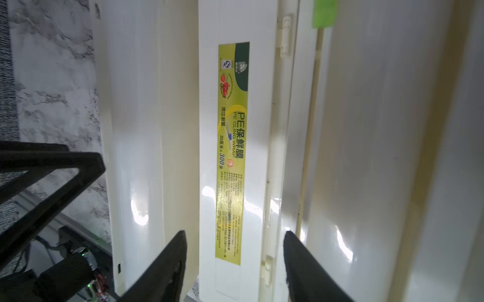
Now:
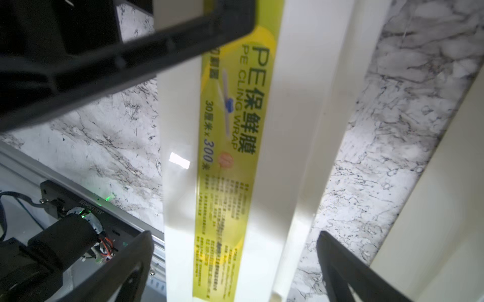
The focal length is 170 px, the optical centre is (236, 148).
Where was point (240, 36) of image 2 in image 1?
moved
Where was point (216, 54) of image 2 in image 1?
moved
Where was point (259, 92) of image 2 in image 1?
moved
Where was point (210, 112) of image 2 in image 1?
moved
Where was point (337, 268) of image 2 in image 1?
on the gripper
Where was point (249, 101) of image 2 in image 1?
moved
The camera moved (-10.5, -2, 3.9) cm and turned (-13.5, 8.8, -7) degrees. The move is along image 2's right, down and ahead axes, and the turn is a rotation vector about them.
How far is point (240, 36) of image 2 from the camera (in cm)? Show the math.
Same point in image 1: it moved, so can't triangulate
Depth by eye ≈ 6.1 cm
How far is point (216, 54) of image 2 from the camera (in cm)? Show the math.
Same point in image 1: it moved, so can't triangulate
Depth by eye ≈ 6.6 cm
